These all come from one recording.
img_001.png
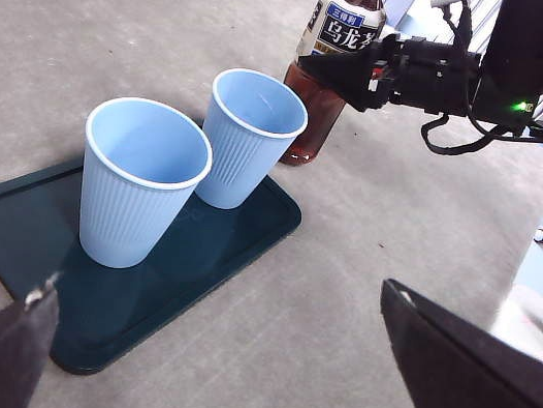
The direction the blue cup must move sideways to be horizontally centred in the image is right.
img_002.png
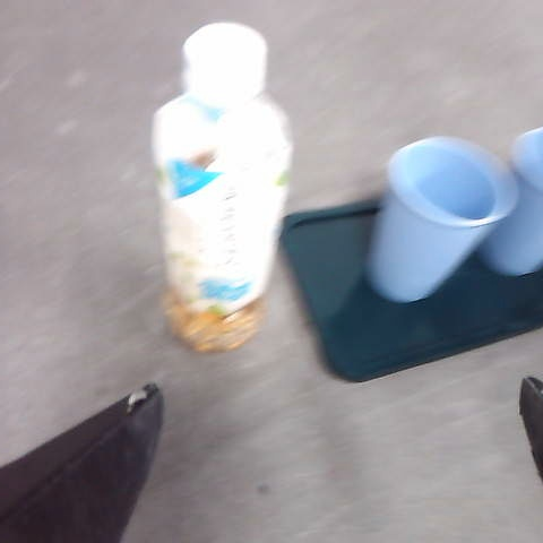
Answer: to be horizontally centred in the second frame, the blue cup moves left.
